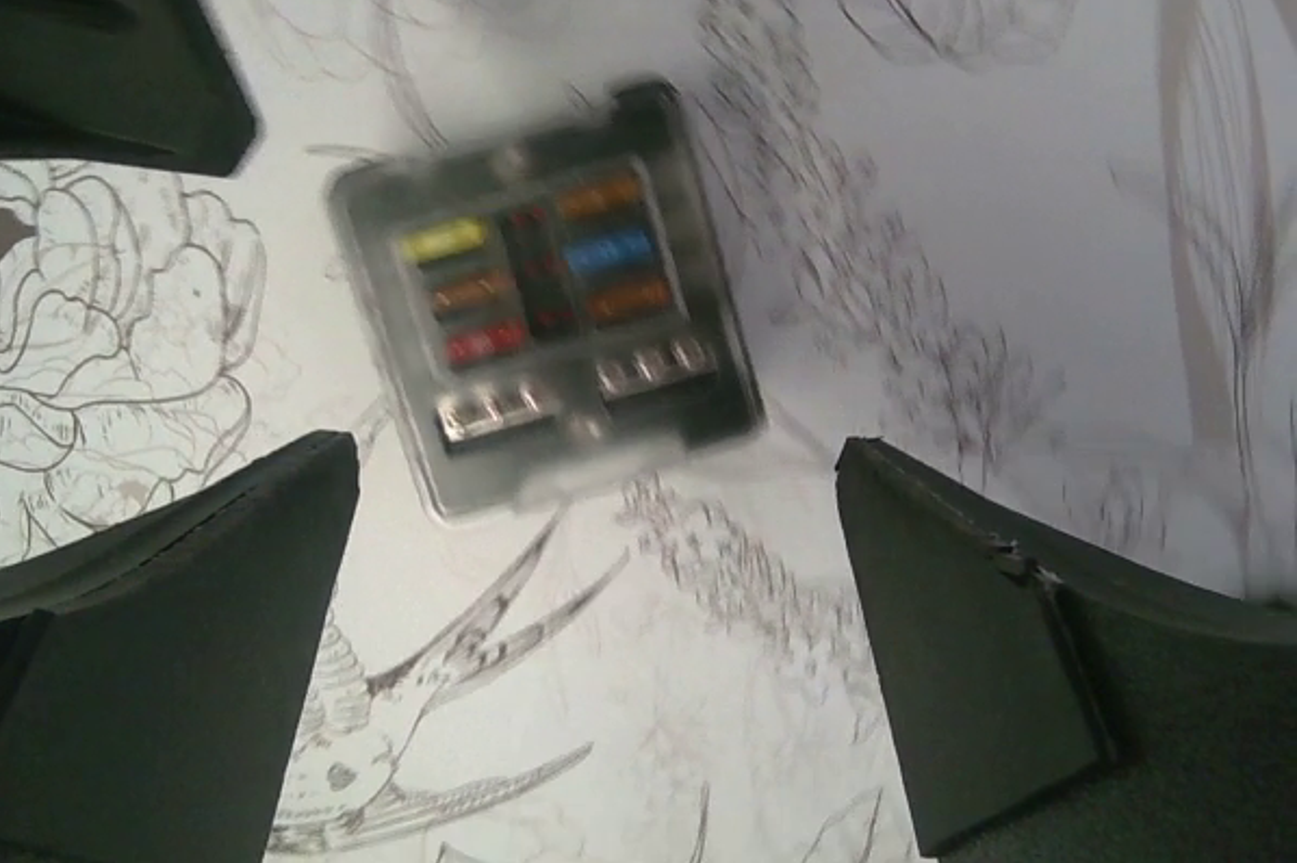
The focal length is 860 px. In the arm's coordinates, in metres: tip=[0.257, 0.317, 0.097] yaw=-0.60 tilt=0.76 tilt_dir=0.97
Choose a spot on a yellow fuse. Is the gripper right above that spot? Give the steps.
Yellow fuse: pixel (456, 237)
Going straight down, the gripper lands at: (587, 401)
Offset right in the picture ≈ -0.029 m
Offset up in the picture ≈ 0.038 m
Picture right, in the arm's axes = (cos(yaw), sin(yaw)) = (cos(-0.60), sin(-0.60)) = (0.825, -0.565)
Picture up, in the arm's axes = (-sin(yaw), cos(yaw)) = (0.565, 0.825)
Move = offset right · picture right + offset up · picture up = -0.029 · (0.825, -0.565) + 0.038 · (0.565, 0.825) = (-0.002, 0.048) m
Goal = tip + move = (0.257, 0.317) + (-0.002, 0.048) = (0.255, 0.365) m
Distance to move = √((-0.002)² + 0.048²) = 0.048 m
Lined up (within 0.02 m)? 0.048 ≥ 0.02, so no
